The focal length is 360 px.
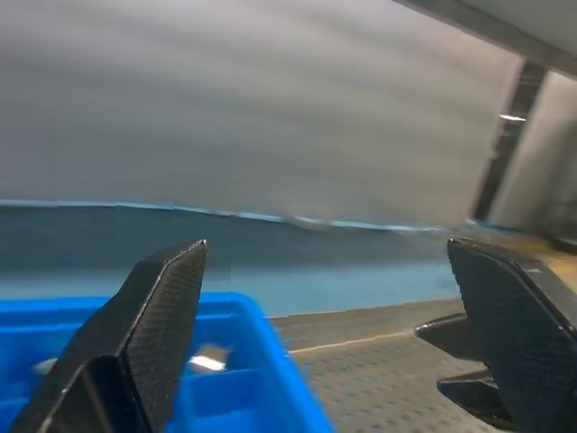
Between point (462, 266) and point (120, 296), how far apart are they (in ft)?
0.276

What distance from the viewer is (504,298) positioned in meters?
0.076

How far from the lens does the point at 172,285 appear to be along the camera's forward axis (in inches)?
3.09

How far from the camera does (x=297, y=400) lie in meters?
0.199

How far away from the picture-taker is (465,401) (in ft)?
0.537

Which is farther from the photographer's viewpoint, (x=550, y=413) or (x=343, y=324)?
(x=343, y=324)

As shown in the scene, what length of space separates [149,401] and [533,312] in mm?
76

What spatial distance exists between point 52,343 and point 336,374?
21.8 centimetres

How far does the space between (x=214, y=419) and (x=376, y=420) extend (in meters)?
0.125

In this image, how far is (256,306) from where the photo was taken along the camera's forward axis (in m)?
0.281

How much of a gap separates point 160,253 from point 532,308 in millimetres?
82

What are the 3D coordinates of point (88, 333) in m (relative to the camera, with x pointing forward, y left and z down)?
(0.062, 0.036, 0.020)

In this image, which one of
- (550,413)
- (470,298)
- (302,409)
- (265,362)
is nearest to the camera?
(550,413)

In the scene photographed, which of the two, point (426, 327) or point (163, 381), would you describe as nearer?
point (163, 381)

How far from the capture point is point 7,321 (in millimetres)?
223

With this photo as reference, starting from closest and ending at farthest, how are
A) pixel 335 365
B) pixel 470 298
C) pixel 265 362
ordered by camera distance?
pixel 470 298
pixel 265 362
pixel 335 365

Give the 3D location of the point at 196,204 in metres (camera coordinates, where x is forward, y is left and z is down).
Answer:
(0.588, 0.157, -0.030)

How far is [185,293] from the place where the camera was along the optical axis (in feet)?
0.281

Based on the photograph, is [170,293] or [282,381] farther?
[282,381]

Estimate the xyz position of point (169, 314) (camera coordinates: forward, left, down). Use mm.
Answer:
(75, 26, 20)

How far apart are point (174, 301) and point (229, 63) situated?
1.694 ft

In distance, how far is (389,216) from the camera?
0.762m

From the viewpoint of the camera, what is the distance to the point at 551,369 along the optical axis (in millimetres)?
63
